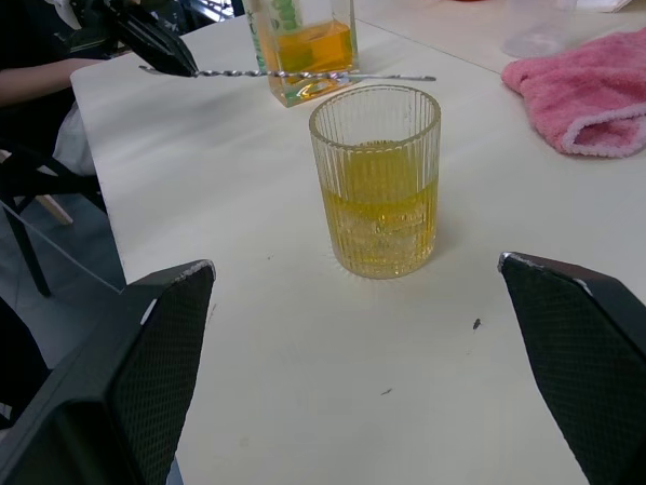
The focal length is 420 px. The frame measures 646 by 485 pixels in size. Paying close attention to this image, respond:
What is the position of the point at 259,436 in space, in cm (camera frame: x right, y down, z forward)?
(-3.0, 9.2, 20.1)

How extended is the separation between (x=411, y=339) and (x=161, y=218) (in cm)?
21.6

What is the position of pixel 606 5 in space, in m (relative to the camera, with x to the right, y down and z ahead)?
(0.327, -0.273, 0.489)

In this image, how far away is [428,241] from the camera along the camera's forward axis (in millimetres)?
257

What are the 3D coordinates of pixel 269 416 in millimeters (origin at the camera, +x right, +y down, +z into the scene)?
(-26, 85, 208)

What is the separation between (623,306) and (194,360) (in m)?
0.080

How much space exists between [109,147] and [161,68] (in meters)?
0.104

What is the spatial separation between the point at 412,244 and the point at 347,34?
0.275 meters

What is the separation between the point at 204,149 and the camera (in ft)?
1.319

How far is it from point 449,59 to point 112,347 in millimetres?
494

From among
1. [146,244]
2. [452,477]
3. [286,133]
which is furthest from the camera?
[286,133]

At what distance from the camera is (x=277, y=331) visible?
0.800 ft

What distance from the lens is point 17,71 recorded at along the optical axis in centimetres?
91.5

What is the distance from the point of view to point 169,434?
7.5cm

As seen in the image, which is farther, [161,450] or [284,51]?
[284,51]

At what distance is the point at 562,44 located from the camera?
1.427ft

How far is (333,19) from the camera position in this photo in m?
0.410

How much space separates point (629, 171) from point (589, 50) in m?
0.136

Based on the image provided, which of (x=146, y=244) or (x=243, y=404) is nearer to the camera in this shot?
(x=243, y=404)

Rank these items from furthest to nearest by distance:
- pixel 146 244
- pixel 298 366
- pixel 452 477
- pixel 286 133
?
1. pixel 286 133
2. pixel 146 244
3. pixel 298 366
4. pixel 452 477

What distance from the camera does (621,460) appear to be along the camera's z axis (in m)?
0.067

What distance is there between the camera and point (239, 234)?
308mm

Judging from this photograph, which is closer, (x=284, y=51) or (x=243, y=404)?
(x=243, y=404)
